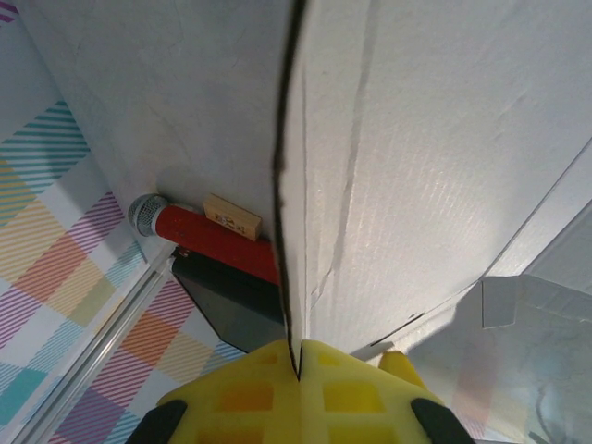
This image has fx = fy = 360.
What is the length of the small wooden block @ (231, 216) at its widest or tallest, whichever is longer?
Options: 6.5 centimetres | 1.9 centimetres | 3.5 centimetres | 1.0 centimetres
6.5 centimetres
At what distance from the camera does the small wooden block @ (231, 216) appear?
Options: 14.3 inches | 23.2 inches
14.3 inches
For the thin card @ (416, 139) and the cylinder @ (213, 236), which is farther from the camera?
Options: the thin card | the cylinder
the cylinder
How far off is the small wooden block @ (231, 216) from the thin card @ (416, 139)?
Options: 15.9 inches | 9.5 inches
9.5 inches
